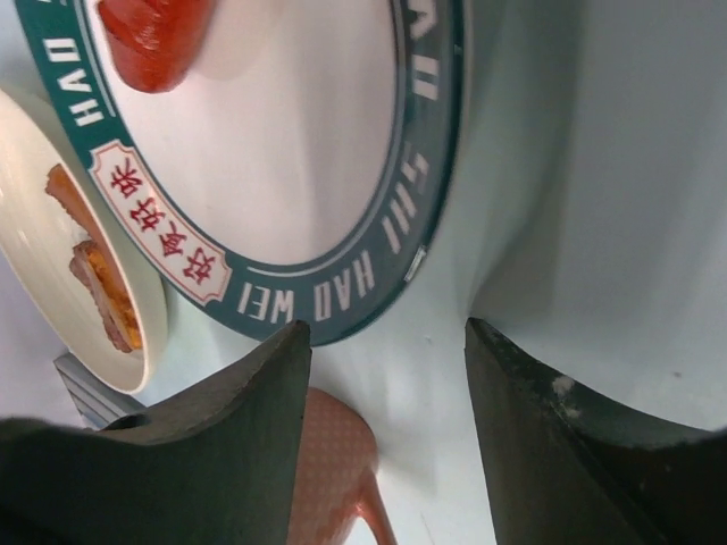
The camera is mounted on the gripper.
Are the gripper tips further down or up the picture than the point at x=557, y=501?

up

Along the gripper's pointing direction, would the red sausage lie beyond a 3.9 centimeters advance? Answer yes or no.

yes

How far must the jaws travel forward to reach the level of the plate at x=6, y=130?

around 17.0 centimeters

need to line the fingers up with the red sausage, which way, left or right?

left

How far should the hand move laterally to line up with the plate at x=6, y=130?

left 23.1 centimeters

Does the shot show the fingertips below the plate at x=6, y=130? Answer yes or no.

yes

